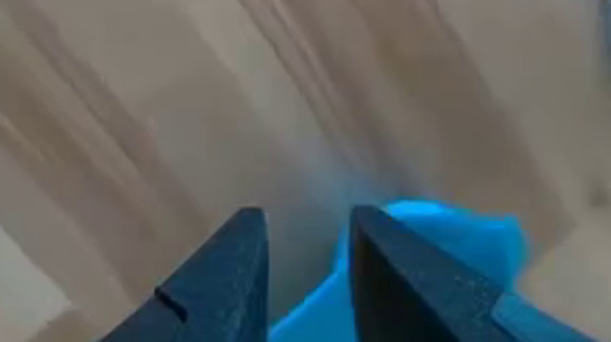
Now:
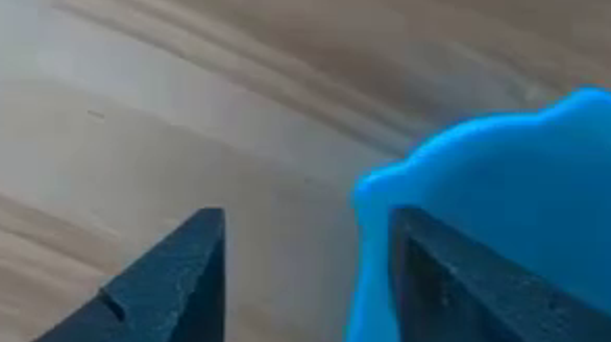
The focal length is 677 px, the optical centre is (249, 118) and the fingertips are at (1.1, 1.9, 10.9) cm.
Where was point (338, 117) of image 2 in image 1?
[344, 149]
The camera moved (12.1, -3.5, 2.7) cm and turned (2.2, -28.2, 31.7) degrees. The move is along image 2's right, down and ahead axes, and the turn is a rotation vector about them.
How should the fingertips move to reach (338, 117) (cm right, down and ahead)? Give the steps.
Same point in image 1: (344, 149)
Lens distortion: small
Without the rotation = (344, 149) rotated by (-2.2, 28.2, -31.7) degrees = (735, 12)
Disparity in x = 735 - 338 = 397 px
Pixels from centre = 735 - 249 = 486 px
Depth = (focal length × move right - pixels from centre × move ahead) / disparity = (677 × 12.1 - 486 × 2.7) / 397 = (8191.7 - 1312.2) / 397 = 6879.5 / 397 = 17.3 cm
Right of the camera = (x - centre x) × depth / focal length = (338 - 249) × 17.3 / 677 = 2.3 cm
Down from the camera = (y - centre y) × depth / focal length = (117 - 118) × 17.3 / 677 = 0.0 cm
Offset = (right, down, depth) - fingertips = (2.3, 0.0, 17.3) - (1.1, 1.9, 10.9) = (1.2, -1.9, 6.4) cm
Is that point where the fingertips would close? no
